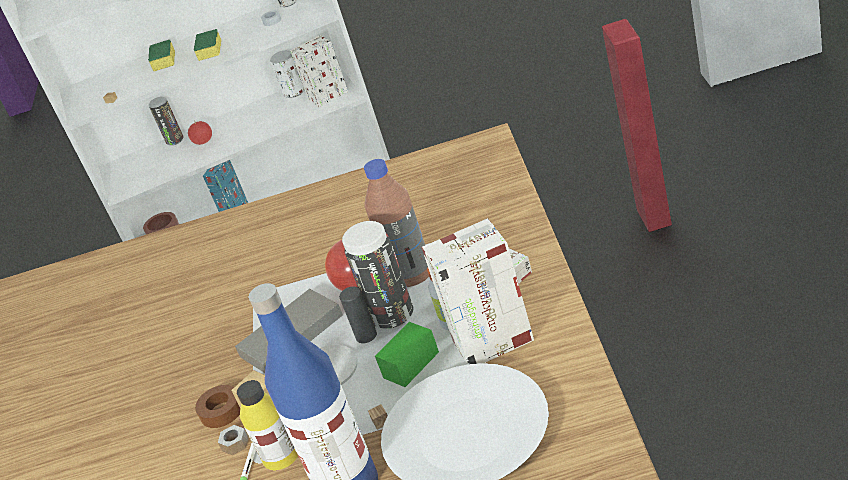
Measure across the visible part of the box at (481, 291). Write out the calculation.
True span ≈ 9.8 cm
Endpoints: (441, 305), (517, 280)
Apparent span = √((517 − 441)² + (305 − 280)²) = 80 px
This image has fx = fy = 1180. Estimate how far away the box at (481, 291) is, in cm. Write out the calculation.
Depth = focal length × true span ÷ apparent span = 1180 × 9.8 ÷ 80 = 144.6 cm
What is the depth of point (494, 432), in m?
1.40
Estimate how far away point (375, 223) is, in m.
1.55
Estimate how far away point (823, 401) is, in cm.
233.6
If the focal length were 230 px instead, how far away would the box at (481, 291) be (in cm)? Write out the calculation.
Depth = focal length × true span ÷ apparent span = 230 × 9.8 ÷ 80 = 28.2 cm
